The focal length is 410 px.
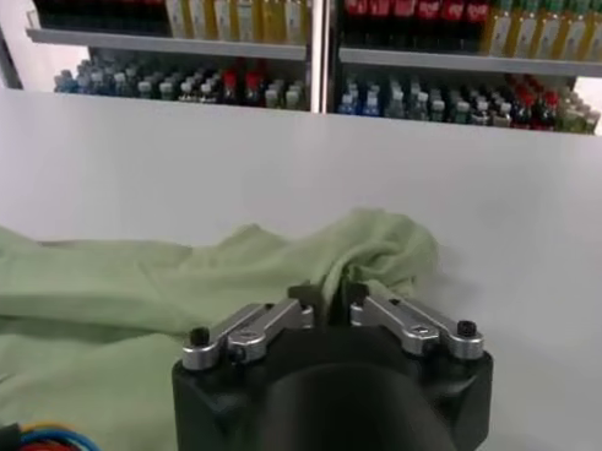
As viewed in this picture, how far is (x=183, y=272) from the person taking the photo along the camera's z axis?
27.5 cm

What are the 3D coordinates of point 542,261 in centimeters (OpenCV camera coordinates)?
(19.0, 2.9, 30.4)

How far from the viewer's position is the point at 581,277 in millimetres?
289

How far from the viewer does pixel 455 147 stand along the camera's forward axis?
1.550ft

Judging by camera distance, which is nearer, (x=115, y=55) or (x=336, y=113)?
(x=336, y=113)

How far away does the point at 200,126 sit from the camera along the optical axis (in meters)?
0.507

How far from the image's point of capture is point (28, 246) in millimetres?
296

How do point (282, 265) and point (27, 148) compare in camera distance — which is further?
point (27, 148)

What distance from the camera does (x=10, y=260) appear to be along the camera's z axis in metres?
0.280

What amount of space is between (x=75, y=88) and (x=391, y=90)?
3.514 ft

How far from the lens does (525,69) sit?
117.5 centimetres

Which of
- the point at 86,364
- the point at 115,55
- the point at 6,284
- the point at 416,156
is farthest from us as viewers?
the point at 115,55

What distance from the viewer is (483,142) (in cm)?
48.3

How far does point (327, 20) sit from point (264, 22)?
246 mm

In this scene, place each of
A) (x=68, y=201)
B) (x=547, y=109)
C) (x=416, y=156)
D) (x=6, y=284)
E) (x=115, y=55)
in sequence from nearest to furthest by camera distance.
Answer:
(x=6, y=284), (x=68, y=201), (x=416, y=156), (x=547, y=109), (x=115, y=55)

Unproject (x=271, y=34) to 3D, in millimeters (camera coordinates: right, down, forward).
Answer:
(-88, -586, 1268)

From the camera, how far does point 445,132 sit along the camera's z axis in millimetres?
506

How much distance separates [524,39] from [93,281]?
4.351ft

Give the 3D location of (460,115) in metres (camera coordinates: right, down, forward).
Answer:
(0.518, -0.355, 1.281)

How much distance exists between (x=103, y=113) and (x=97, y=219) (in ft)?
0.835

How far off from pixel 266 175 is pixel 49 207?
0.188 meters

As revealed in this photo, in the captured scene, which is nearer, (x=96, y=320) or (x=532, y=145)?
(x=96, y=320)

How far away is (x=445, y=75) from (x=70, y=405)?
5.059 ft
